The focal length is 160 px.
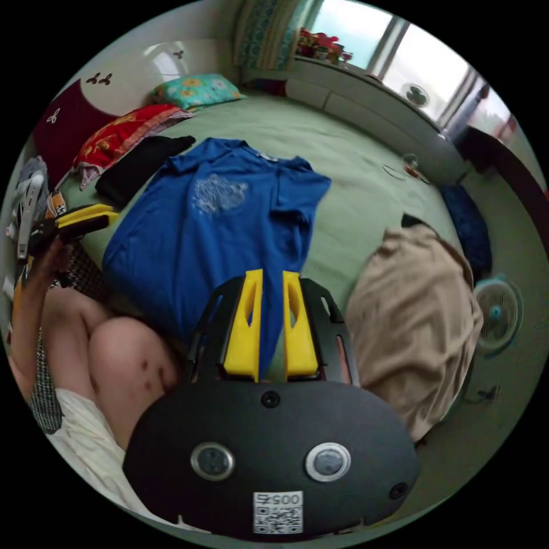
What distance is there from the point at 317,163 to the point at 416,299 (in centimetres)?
54.9

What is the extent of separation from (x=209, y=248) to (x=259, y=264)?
0.110m

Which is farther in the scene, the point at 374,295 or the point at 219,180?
the point at 219,180

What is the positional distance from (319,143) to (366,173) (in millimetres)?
264

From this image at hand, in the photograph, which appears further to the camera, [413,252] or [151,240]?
[151,240]

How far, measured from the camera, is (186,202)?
1.098ft

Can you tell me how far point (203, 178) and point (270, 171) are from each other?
19.6 centimetres

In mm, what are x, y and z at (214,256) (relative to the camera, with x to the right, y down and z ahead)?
(-124, -44, 305)

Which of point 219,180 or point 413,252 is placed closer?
point 413,252

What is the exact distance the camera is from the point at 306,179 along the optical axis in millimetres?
421

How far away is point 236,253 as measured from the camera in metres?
0.323

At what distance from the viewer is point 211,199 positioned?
0.352 metres

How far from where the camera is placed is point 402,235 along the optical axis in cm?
27.3

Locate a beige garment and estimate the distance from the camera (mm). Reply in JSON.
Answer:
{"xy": [412, 308], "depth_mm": 176}

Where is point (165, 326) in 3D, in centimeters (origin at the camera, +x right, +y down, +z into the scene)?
(-23.7, 10.2, 28.4)

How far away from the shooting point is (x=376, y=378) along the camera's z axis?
0.159 metres

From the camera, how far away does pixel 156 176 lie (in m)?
0.338

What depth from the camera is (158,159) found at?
36.1 cm

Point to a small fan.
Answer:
[494,311]
